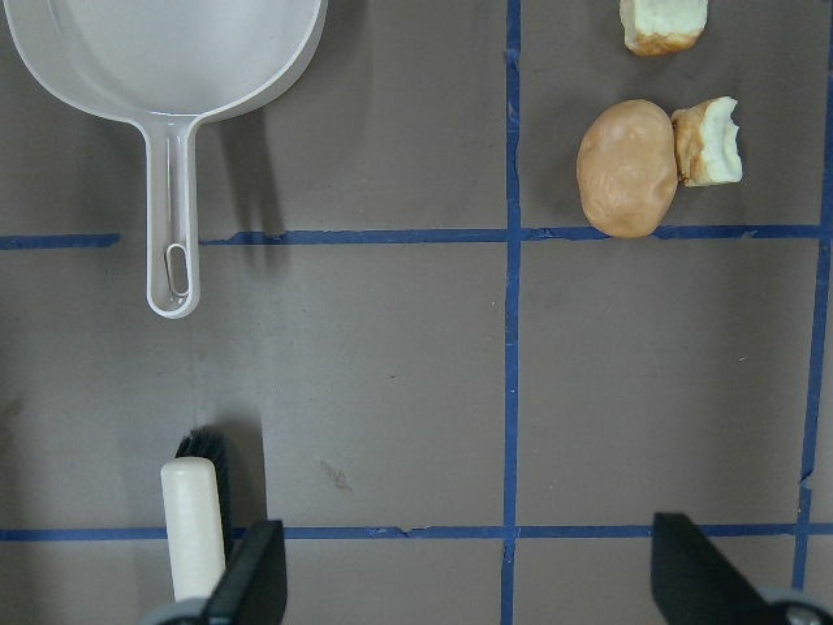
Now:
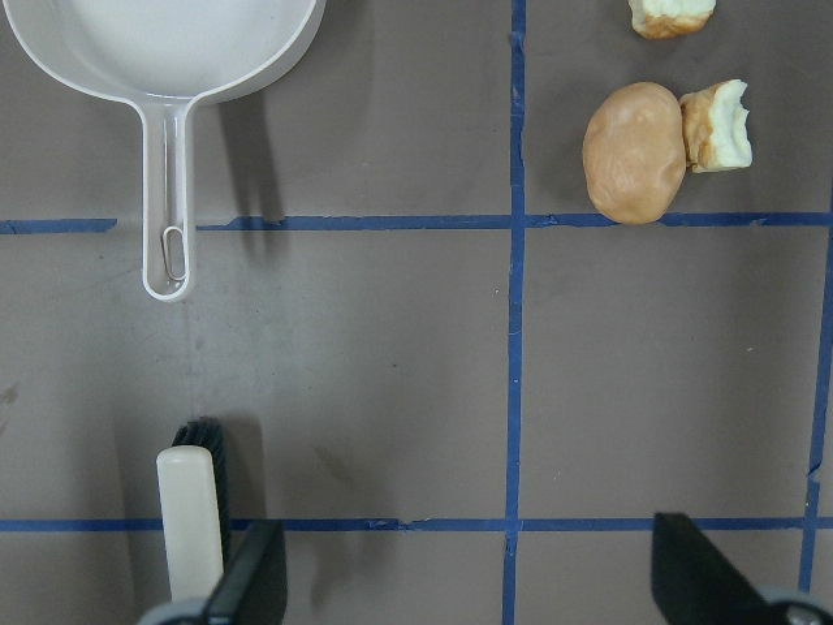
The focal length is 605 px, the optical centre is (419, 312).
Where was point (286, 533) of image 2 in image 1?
[287, 541]
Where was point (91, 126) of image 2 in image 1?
[95, 144]
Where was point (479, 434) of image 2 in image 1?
[477, 443]
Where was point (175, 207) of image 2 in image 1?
[178, 225]
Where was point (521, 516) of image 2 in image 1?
[518, 523]
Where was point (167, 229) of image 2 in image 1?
[170, 246]
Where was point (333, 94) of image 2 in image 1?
[332, 111]
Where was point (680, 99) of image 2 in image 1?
[671, 116]
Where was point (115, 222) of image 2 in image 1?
[118, 237]
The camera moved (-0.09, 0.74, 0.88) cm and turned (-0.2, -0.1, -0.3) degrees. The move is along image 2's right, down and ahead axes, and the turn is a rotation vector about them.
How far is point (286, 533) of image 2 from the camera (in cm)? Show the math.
Match in image 1: (287, 541)
Lens distortion: small
Without the rotation = (287, 541) rotated by (0.2, 0.1, 0.3) degrees = (287, 538)
Parallax in y = 538 - 533 = 5 px, too small to triangulate
Estimated depth ~ 48.1 cm
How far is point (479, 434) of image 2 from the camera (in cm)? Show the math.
Match in image 1: (477, 443)
Lens distortion: small
Without the rotation = (477, 443) rotated by (0.2, 0.1, 0.3) degrees = (477, 441)
Parallax in y = 441 - 434 = 7 px, too small to triangulate
Estimated depth ~ 46.8 cm
